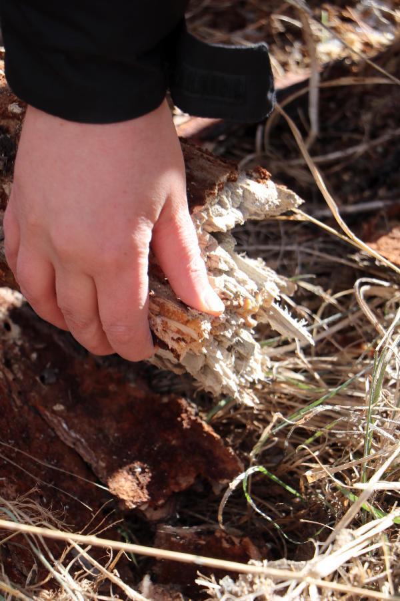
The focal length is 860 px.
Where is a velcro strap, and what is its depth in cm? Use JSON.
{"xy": [221, 79], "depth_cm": 44.4}
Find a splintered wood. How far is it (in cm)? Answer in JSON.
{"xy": [230, 277], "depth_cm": 47.9}
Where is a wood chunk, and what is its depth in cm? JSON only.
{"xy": [202, 548], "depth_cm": 48.9}
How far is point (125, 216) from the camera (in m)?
0.411
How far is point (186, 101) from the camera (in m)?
0.446
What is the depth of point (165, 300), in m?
0.450
